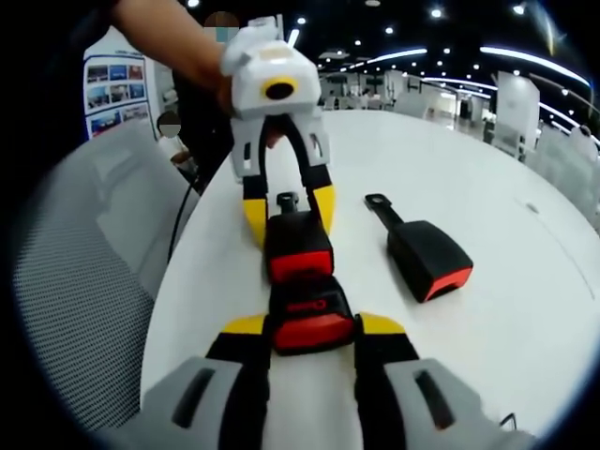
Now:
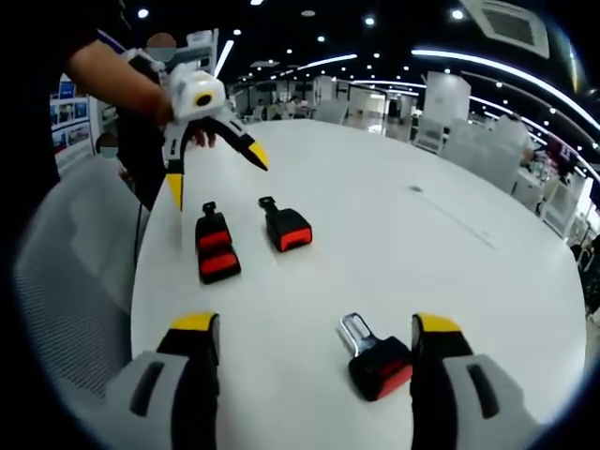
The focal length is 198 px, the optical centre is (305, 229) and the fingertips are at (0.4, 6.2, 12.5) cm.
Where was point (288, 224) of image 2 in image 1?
[440, 259]
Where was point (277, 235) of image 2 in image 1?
[426, 276]
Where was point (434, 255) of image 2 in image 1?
out of view
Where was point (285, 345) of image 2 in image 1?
out of view
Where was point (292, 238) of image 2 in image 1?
[446, 283]
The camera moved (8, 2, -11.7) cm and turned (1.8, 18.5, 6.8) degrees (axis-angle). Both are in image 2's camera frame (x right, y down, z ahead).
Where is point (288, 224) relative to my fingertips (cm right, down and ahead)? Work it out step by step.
Match in image 1: (440, 259)
Lens distortion: too large to triangulate
Depth by eye ≈ 26.1 cm
Right of the camera = (x − centre x) × depth / focal length = (288 − 305) × 26.1 / 198 = -2.2 cm
Down from the camera = (y − centre y) × depth / focal length = (224 − 229) × 26.1 / 198 = -0.7 cm
From the fingertips = (right, down, depth) − fingertips = (-2.2, -0.7, 26.1) − (0.4, 6.2, 12.5) = (-2.6, -6.9, 13.6) cm
Between the fingers? no
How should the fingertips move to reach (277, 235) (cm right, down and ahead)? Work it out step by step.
Match in image 1: (426, 276)
Lens distortion: too large to triangulate
Depth by eye ≈ 24.9 cm
Right of the camera = (x − centre x) × depth / focal length = (277 − 305) × 24.9 / 198 = -3.5 cm
Down from the camera = (y − centre y) × depth / focal length = (235 − 229) × 24.9 / 198 = 0.8 cm
From the fingertips = (right, down, depth) − fingertips = (-3.5, 0.8, 24.9) − (0.4, 6.2, 12.5) = (-3.9, -5.4, 12.4) cm
Between the fingers? no
